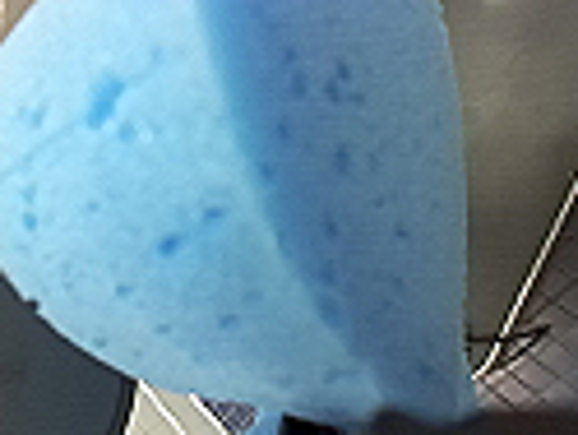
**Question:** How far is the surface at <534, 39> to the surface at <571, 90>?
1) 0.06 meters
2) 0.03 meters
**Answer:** 1

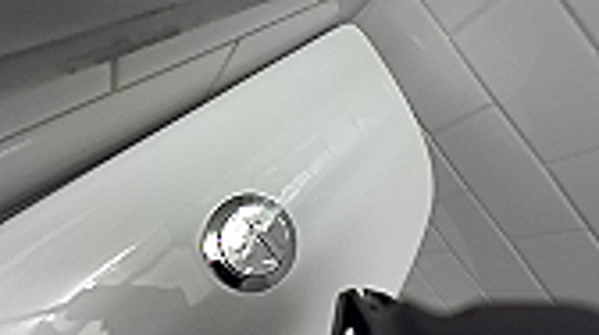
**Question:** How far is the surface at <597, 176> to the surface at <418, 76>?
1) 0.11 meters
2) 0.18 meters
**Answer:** 2

